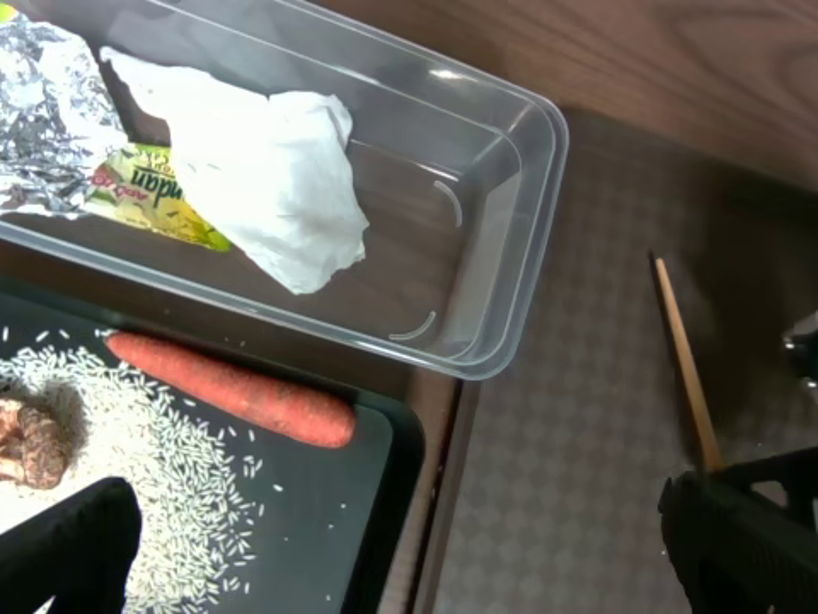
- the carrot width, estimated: 23 millimeters
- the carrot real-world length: 130 millimeters
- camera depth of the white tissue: 291 millimeters
